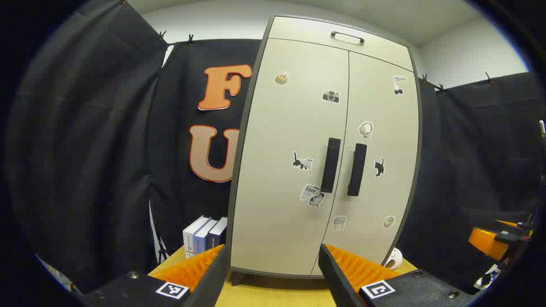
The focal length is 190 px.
Prompt: 700 millimetres: is the books near x=203, y=233 farther than that from the camera? (yes/no)
Response: No.

Prompt: Can you tell how far the shoe cabinet near x=325, y=149 is from the camera? No need to be exact. Don't use digits.
Response: Four hundred forty-eight millimetres.

Prompt: Depth reading at the tilted sticker near x=311, y=192? No need to be exact. Don't use digits.
Response: Four hundred forty-eight millimetres.

Prompt: point x=350, y=180 further than 1000 millimetres from cam
(yes/no)
Response: No.

Prompt: Estimate the distance from the camera to point x=285, y=153. No need to be exact. Don't use digits.
Response: Four hundred fifty-one millimetres.

Prompt: What's the depth to point x=257, y=102? No need to be exact. Don't use digits.
Response: Four hundred fifty-four millimetres.

